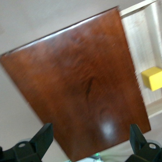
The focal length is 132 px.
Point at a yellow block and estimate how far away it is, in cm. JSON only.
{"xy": [154, 78], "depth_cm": 36.9}
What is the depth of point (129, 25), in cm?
35.1
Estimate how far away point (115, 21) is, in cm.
26.0
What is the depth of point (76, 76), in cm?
28.9
